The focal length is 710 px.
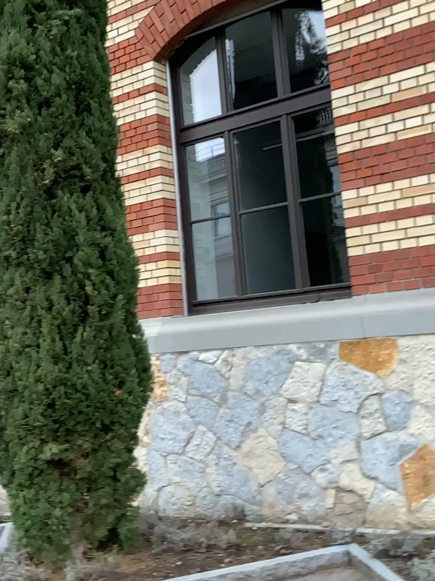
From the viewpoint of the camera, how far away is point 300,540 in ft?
15.6

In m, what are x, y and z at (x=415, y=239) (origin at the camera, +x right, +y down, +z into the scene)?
(1.38, -0.36, 4.96)

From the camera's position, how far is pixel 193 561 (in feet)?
15.4

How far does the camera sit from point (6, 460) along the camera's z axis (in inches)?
181

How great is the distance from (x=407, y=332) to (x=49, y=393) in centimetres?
234

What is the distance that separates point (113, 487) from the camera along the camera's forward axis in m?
4.77

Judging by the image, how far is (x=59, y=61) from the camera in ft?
15.2

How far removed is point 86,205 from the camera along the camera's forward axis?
458 cm

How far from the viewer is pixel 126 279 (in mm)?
4727

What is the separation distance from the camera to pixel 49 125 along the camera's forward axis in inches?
179

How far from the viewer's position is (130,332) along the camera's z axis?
481cm

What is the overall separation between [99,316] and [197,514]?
157 cm

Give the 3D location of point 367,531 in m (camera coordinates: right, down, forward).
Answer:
(0.95, 1.51, 4.61)

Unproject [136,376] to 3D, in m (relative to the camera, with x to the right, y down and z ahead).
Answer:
(-0.55, 0.58, 4.87)
